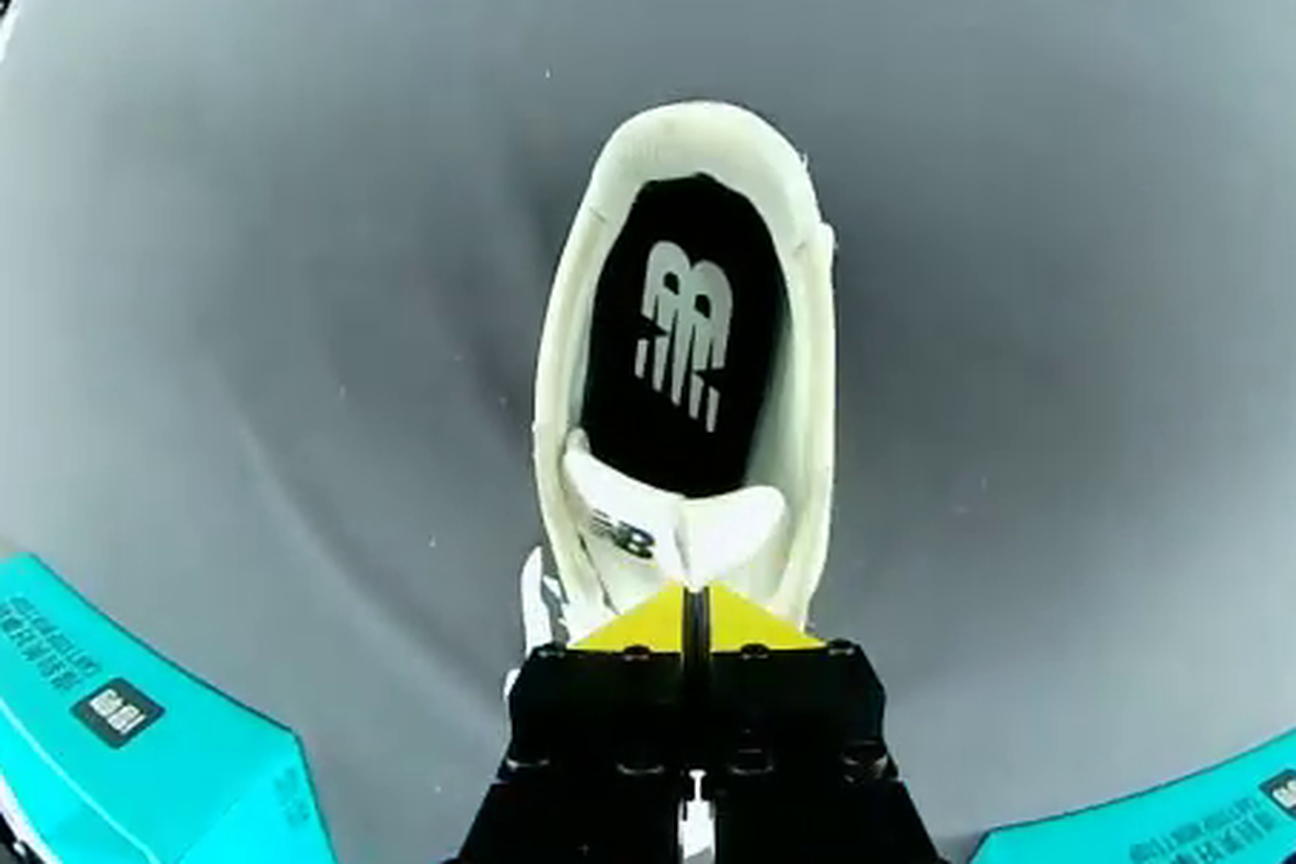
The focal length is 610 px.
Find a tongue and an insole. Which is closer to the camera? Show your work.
Tongue: at (650, 539), depth ≈ 12.2 cm
Insole: at (688, 290), depth ≈ 19.3 cm
Comparison: 12.2 < 19.3
Answer: tongue
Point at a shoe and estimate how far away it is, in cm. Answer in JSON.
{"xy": [688, 347], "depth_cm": 19.5}
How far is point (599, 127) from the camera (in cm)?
22.9
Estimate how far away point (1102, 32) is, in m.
0.223
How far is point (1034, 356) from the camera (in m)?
0.231
